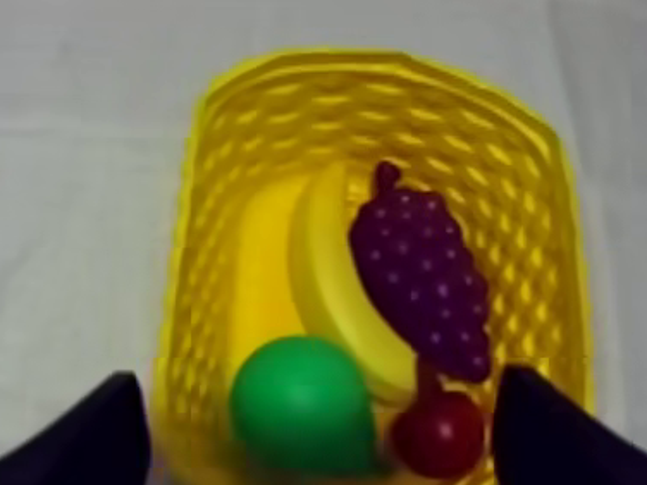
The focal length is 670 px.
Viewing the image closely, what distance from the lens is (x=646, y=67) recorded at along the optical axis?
48.4cm

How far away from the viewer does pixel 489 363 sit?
335mm

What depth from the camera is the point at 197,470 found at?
0.224 m

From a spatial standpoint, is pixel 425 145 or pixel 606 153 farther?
pixel 606 153

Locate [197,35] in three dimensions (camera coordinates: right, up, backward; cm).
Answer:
(-8.6, 13.9, -43.1)

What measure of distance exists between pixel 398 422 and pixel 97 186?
0.711 ft

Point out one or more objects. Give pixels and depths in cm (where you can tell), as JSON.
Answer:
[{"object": "long yellow toy banana", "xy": [327, 288], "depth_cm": 33.6}, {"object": "small red fruit", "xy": [439, 435], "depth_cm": 31.4}, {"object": "woven-look walls", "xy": [202, 262]}]

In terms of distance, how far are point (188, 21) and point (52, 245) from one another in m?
0.181

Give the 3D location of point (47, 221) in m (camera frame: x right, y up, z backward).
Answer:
(-0.160, 0.012, -0.366)

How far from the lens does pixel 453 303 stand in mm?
334

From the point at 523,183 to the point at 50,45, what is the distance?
0.317 meters

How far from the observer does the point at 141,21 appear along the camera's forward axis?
43.0cm

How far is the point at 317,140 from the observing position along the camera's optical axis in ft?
1.199

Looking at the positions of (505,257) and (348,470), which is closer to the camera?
(348,470)

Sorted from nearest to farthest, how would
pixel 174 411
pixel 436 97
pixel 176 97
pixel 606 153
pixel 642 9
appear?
pixel 174 411 < pixel 436 97 < pixel 176 97 < pixel 606 153 < pixel 642 9

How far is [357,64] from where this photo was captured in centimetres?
31.5

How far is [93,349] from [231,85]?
0.524 ft

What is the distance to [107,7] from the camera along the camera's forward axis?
431mm
